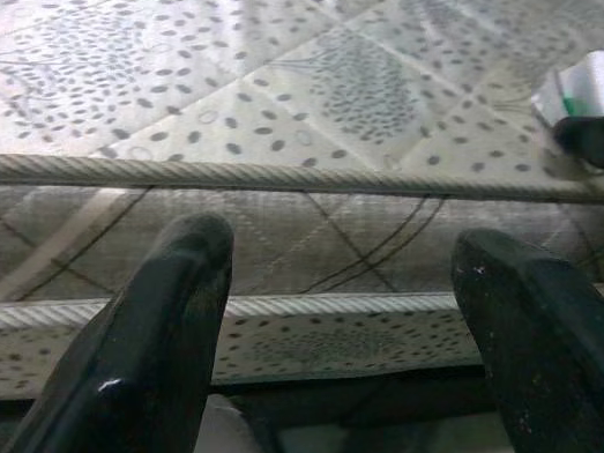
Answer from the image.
> Any idea how far the spot at pixel <36, 364> is from the spot at pixel <57, 214>? Answer in cm.
11.1cm
> How far is the spot at pixel <392, 124> from me, looking through this camera? Answer in cm.
26.4cm
> Okay, how far behind the spot at pixel <37, 230> does the spot at pixel <507, 99> sit? Answer in cm.
9.6cm
> The spot at pixel <478, 81> or the spot at pixel <49, 357>, farther from camera?
the spot at pixel <478, 81>
